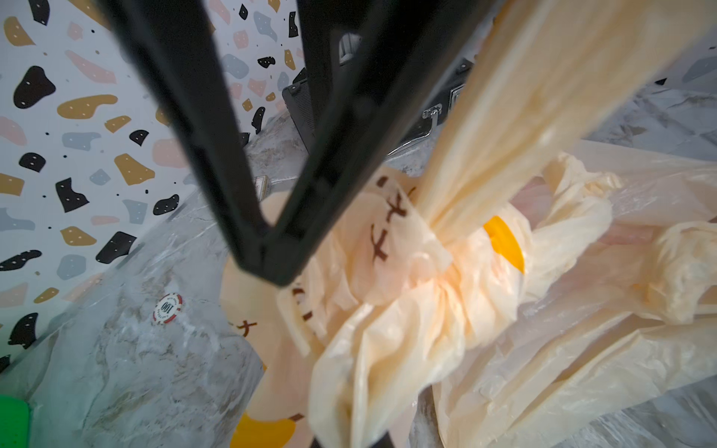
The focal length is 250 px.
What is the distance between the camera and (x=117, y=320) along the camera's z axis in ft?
1.14

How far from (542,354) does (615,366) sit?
47 millimetres

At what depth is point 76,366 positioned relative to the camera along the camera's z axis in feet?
1.05

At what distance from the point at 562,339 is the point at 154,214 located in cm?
58.6

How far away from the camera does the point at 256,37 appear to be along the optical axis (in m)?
0.49

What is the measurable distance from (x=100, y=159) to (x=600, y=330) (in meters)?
0.60

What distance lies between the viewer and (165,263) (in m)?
0.38

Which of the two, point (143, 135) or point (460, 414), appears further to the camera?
point (143, 135)

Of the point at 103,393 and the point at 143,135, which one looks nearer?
the point at 103,393

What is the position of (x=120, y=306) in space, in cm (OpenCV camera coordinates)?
(-33.2, 9.7, 35.7)

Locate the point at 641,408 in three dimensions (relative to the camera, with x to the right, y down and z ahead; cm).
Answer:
(24.0, 13.6, 20.8)

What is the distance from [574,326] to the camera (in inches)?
6.90

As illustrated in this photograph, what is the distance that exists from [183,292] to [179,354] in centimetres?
7.9

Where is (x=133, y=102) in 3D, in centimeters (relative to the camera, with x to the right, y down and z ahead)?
(-33.4, -18.6, 38.0)

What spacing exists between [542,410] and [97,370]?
0.48 m

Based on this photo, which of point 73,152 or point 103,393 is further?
point 73,152

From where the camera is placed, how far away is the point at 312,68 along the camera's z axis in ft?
0.29

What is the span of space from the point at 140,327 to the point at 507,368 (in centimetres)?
42.3

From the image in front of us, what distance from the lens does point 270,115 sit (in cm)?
57.0

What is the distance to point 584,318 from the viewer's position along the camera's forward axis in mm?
174

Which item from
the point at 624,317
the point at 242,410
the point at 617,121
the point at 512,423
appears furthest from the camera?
the point at 617,121

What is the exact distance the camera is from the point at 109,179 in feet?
1.27

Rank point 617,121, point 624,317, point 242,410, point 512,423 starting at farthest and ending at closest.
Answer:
point 617,121
point 242,410
point 512,423
point 624,317
